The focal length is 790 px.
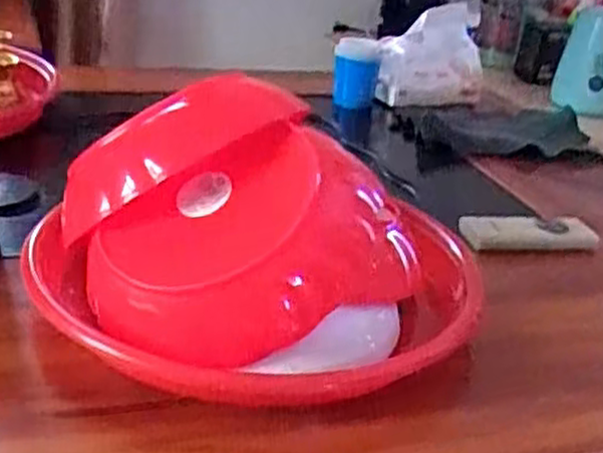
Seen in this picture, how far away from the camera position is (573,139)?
827mm

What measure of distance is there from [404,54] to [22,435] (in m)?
0.645

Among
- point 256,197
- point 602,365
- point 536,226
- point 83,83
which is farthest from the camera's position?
point 83,83

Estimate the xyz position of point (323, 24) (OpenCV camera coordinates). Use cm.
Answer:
(5.4, -49.3, 191.3)

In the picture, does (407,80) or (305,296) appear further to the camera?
(407,80)

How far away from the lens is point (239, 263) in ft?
1.342

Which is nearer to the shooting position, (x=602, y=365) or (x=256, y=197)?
(x=256, y=197)

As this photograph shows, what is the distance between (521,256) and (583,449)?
0.226 m

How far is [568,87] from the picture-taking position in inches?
57.12

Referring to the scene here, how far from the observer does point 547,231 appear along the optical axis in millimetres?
623

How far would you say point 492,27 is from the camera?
1.663m

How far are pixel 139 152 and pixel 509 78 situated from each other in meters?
1.308

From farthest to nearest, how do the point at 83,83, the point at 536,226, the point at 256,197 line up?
the point at 83,83
the point at 536,226
the point at 256,197

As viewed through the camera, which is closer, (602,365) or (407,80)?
(602,365)

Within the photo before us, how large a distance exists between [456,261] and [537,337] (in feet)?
0.242

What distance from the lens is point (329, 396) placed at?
1.359 feet

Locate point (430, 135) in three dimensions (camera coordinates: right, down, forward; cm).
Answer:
(14.2, -10.0, 86.1)

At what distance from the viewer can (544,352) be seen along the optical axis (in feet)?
1.630

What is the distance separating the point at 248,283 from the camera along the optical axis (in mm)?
422

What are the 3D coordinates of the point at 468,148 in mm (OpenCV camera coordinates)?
(175, -82, 829)

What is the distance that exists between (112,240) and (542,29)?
1.406 m

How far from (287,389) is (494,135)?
1.682ft

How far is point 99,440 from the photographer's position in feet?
1.284
